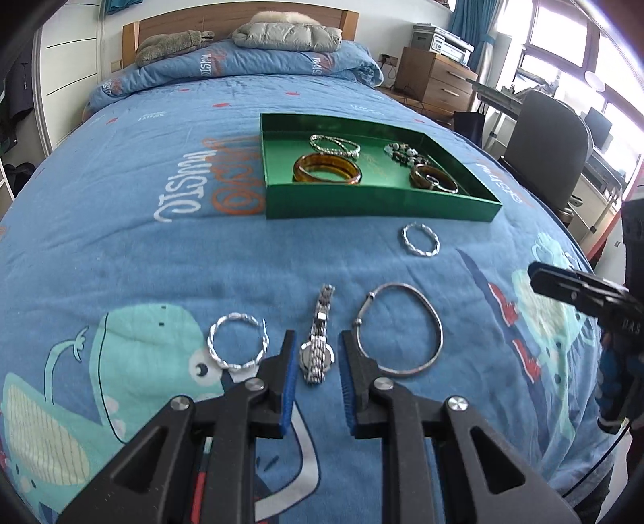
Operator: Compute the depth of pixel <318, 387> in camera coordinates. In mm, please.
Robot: I'd say 136 mm.
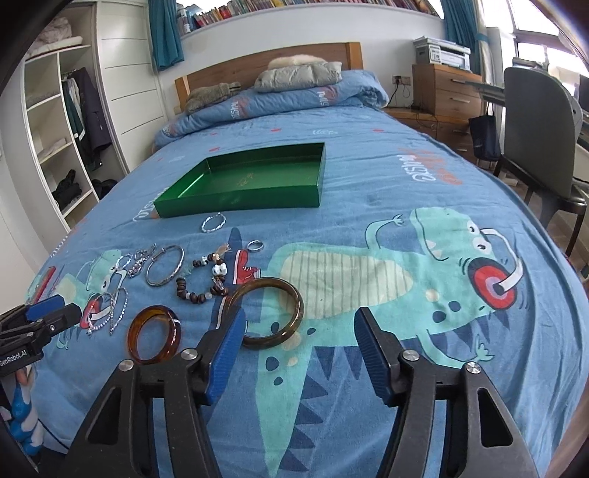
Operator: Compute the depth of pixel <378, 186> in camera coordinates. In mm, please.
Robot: I'd say 338 mm.
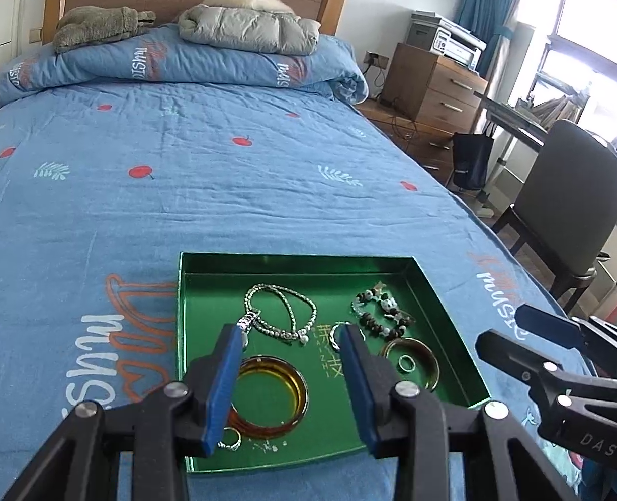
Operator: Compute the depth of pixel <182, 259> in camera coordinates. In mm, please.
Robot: I'd say 300 mm.
